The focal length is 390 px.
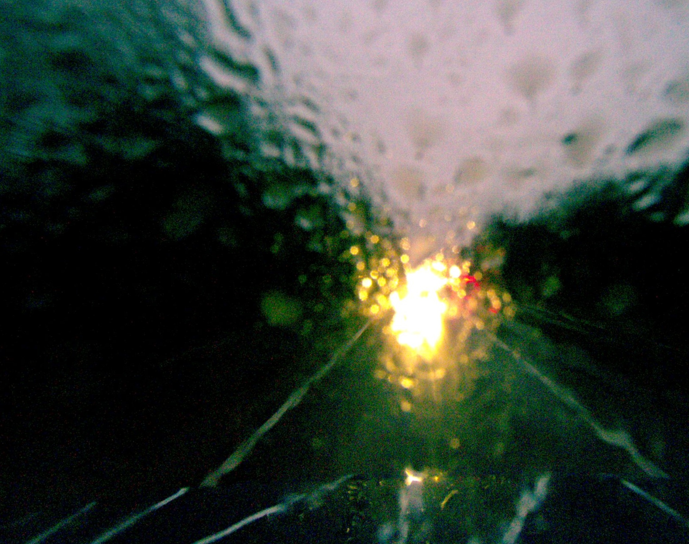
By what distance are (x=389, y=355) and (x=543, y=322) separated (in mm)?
6547

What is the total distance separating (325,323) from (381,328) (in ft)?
12.5

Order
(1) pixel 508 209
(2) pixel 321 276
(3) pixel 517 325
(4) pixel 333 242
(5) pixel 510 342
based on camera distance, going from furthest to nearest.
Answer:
(1) pixel 508 209 > (4) pixel 333 242 > (2) pixel 321 276 > (3) pixel 517 325 > (5) pixel 510 342

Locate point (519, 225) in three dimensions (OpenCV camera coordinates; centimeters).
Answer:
(2591, -701, 5452)

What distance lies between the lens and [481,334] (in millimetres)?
9830

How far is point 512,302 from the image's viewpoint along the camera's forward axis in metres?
19.6

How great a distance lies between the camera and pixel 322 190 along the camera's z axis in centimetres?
3909

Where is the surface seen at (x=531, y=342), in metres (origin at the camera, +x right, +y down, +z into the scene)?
(4.40, 1.67, 8.55)

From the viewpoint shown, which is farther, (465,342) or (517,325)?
(517,325)

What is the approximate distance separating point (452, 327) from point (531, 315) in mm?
4288

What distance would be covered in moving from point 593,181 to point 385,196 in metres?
34.4

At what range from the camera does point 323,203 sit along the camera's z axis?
36.3 m

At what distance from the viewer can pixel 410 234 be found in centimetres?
6087

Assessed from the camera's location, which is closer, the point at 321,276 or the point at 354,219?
the point at 321,276

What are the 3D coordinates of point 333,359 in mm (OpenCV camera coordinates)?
(-199, 1777, 8045)

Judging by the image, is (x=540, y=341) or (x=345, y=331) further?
(x=345, y=331)

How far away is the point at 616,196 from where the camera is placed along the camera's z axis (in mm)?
23849

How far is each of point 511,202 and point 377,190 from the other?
20993mm

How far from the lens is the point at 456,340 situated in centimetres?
904

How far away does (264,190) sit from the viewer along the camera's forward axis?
27023 millimetres

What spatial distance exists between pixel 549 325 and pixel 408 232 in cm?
5071

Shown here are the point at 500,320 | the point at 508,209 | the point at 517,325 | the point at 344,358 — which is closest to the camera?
the point at 344,358

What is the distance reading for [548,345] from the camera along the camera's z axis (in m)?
8.08
